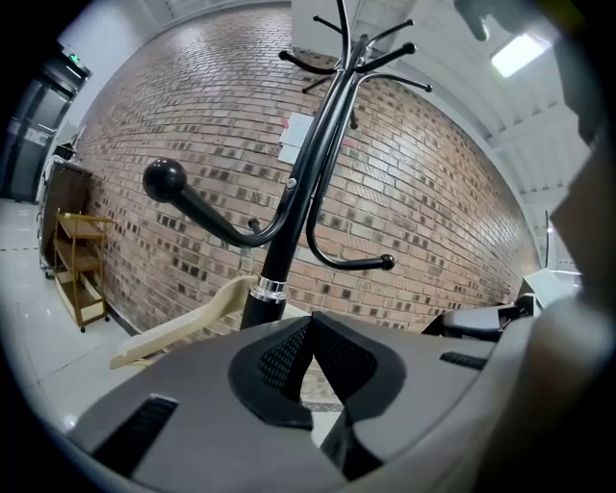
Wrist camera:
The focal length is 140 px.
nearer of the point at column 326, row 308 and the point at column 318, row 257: The point at column 318, row 257.
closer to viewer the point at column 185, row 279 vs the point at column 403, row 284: The point at column 185, row 279.
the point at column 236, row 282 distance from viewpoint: 0.187 m.
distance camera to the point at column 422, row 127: 0.656 m.
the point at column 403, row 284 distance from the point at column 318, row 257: 0.712 m.
